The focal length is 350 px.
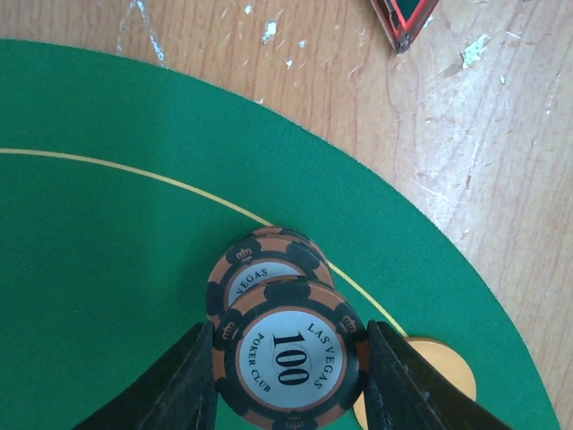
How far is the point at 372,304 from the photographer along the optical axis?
0.14 metres

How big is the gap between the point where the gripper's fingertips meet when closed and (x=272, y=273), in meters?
0.02

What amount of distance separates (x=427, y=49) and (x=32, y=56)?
0.14 metres

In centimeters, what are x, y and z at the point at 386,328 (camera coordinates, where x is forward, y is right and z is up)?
(8.7, 2.6, -2.8)

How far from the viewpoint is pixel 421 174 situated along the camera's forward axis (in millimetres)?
129

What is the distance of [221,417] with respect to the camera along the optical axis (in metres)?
0.14

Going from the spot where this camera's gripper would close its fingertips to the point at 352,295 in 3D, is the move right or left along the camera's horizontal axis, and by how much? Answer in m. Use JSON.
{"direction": "right", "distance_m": 0.025}

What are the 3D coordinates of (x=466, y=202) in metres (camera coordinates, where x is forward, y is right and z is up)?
(0.131, 0.069, 0.005)

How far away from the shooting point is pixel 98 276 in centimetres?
13.4

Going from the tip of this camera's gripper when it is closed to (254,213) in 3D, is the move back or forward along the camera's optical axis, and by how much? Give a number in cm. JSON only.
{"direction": "forward", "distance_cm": 3.4}

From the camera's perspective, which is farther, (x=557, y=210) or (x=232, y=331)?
(x=557, y=210)

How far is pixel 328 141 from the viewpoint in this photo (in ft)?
0.41

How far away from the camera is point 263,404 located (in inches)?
3.44

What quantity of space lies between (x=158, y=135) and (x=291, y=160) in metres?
0.05

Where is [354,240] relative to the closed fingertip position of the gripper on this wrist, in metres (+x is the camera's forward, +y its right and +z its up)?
(0.036, 0.025, 0.026)

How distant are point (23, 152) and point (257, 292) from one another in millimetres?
104

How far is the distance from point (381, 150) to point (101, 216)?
106 millimetres

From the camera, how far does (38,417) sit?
0.472 feet

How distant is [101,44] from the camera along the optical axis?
0.396 feet

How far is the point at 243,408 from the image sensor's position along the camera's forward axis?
0.286 feet

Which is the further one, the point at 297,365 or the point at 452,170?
the point at 452,170

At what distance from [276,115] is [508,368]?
136 millimetres

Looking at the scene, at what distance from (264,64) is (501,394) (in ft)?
0.53

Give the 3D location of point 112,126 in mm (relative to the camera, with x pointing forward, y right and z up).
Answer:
(124, -61, 32)
